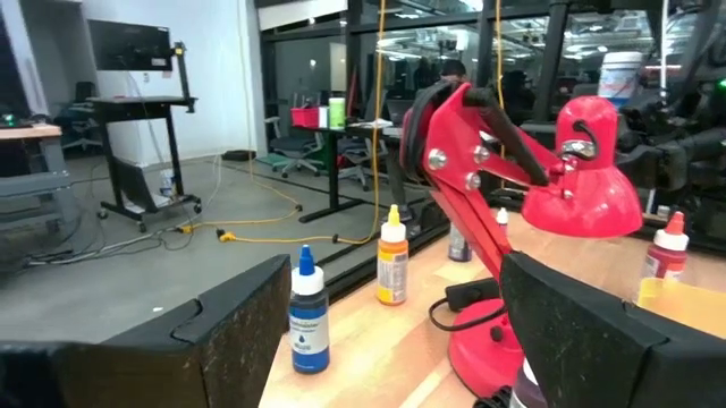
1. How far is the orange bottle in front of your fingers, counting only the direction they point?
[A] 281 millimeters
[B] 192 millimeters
A
